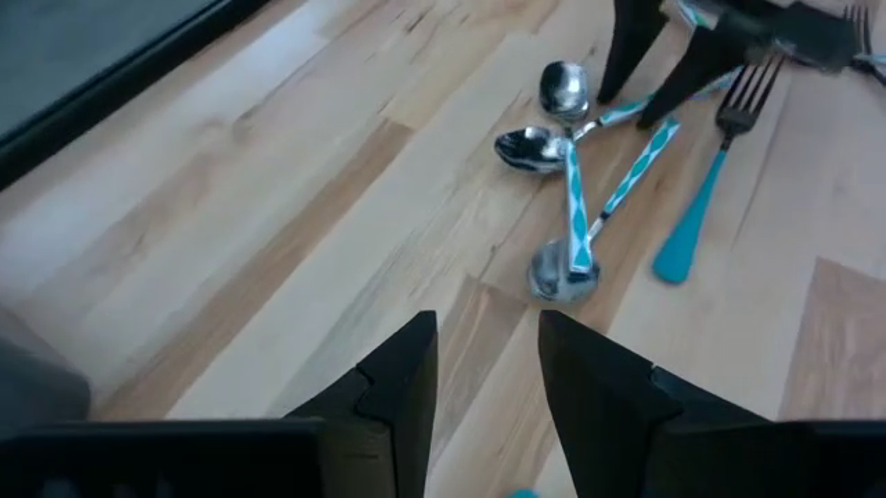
What is the separation between the fingertips and the solid-teal-handled fork at column 699, row 208? Use inches.
Answer:
9.1 inches
